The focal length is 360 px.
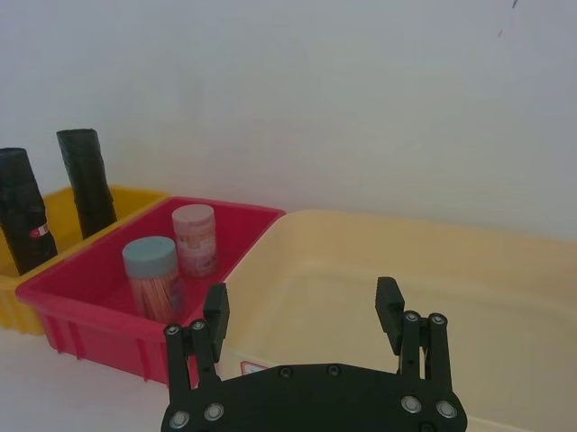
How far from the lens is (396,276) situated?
428 millimetres

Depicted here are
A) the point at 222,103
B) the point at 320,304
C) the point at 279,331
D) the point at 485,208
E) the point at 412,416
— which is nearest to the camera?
the point at 412,416

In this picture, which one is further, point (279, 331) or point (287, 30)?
point (287, 30)

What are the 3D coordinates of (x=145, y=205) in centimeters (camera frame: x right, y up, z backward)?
(-21.3, 1.5, -52.0)

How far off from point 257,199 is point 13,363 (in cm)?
33.7

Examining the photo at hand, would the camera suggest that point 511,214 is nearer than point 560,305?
No

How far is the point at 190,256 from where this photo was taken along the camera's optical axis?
0.416 metres

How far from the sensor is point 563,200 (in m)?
0.397

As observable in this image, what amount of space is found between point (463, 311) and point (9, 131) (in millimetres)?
816

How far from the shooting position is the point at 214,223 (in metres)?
0.419

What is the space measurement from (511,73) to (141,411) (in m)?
0.470

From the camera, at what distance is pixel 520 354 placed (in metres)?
0.327

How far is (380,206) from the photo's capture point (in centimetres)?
48.1

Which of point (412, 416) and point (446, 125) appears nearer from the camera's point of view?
point (412, 416)

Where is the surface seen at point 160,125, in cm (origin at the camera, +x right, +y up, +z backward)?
(-19.9, 14.0, -54.3)

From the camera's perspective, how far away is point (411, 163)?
444mm

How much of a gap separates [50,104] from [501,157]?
692 millimetres

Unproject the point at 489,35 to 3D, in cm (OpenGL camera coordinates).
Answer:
(20.3, 18.4, -35.6)

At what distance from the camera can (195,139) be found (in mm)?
534

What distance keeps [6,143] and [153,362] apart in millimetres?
644

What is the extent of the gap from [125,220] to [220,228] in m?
0.117

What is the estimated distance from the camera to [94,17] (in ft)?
1.651

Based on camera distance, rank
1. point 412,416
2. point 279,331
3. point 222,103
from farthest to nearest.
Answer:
point 222,103
point 279,331
point 412,416
